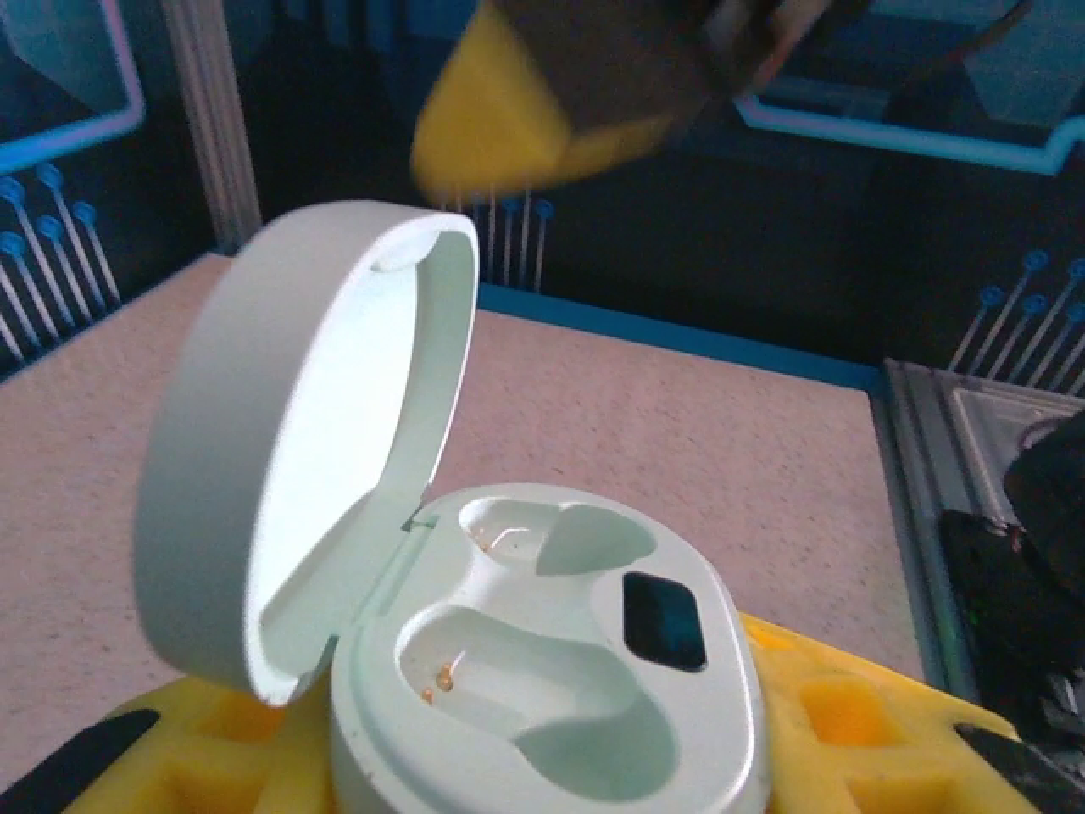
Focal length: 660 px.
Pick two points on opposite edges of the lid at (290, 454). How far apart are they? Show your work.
Real size ≈ 4.0 cm
Opposite edges: (205, 675), (388, 206)
Size in the image = √((388 - 205)² + (675 - 206)²) = 503 px
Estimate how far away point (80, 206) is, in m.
0.59
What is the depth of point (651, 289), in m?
0.68
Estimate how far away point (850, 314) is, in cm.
63.7
